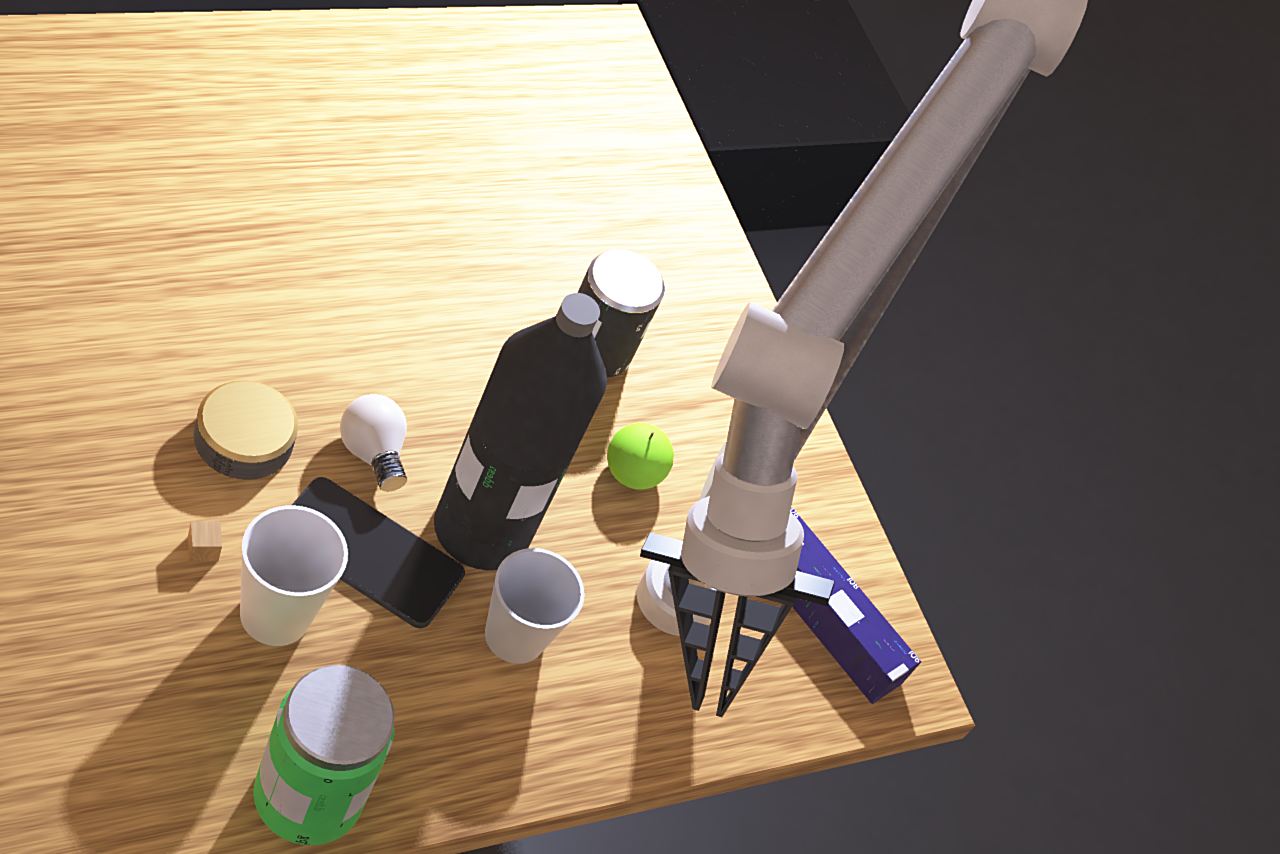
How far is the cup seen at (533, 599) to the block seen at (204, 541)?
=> Measured point to point, the cup seen at (533, 599) and the block seen at (204, 541) are 0.28 meters apart.
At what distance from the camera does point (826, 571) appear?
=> Point (826, 571) appears at a camera distance of 1.67 meters.
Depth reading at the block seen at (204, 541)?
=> The block seen at (204, 541) is at a depth of 1.52 meters.
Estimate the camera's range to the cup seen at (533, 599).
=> The distance from the camera to the cup seen at (533, 599) is 1.58 meters.
